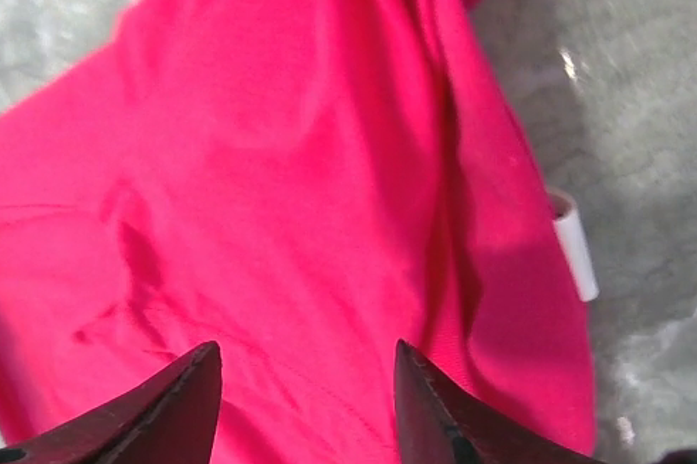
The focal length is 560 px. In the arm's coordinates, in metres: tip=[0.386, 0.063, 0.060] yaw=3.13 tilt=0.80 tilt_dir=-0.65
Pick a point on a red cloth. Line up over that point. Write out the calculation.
Red cloth: pixel (287, 175)
Spot straight below the gripper: (377, 311)
Gap right in the image: about -0.036 m
Gap up in the image: about 0.037 m
Image right, in the arm's axes = (cos(yaw), sin(yaw)) = (cos(3.13), sin(3.13)) = (-1.000, 0.012)
Image up, in the arm's axes = (-sin(yaw), cos(yaw)) = (-0.012, -1.000)
Move = gap right * image right + gap up * image up = -0.036 * (-1.000, 0.012) + 0.037 * (-0.012, -1.000) = (0.036, -0.037) m
Goal = tip + move = (0.386, 0.063) + (0.036, -0.037) = (0.422, 0.026) m
Length of the move = sqrt(0.036^2 + (-0.037)^2) = 0.052 m
Lined up before the move (within 0.02 m)? 0.052 >= 0.02, so no
